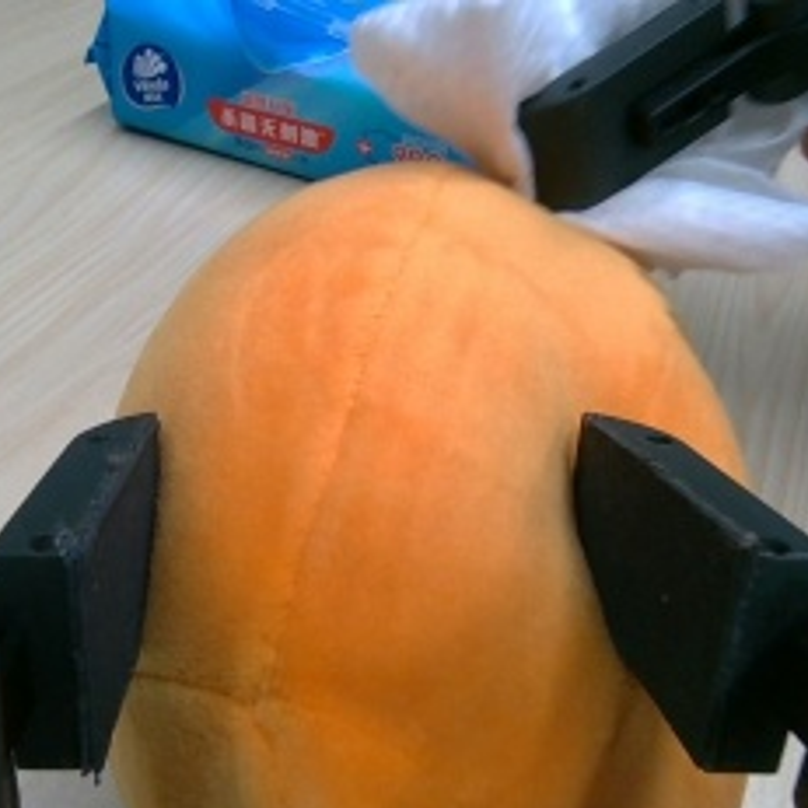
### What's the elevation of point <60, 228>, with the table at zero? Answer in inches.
Approximately 0.0 inches.

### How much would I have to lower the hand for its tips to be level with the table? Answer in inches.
Approximately 3.2 inches.

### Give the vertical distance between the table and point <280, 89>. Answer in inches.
Approximately 1.6 inches.

